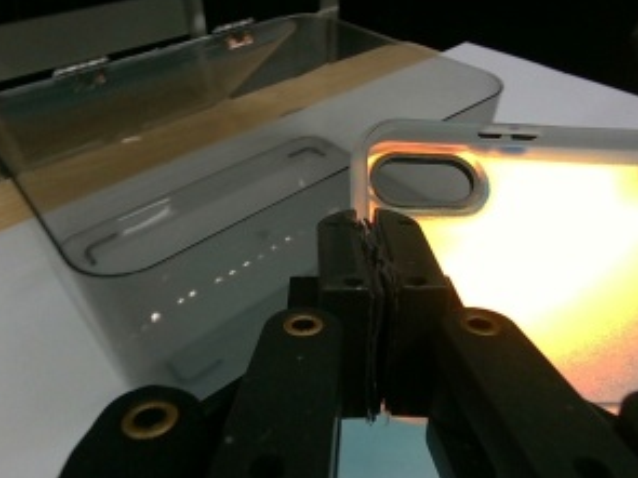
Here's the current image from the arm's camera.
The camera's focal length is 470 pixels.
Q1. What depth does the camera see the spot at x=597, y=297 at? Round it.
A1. 10 cm

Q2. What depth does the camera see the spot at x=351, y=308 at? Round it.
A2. 8 cm

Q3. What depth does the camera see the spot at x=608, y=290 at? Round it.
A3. 10 cm

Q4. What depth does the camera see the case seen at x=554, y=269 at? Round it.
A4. 10 cm

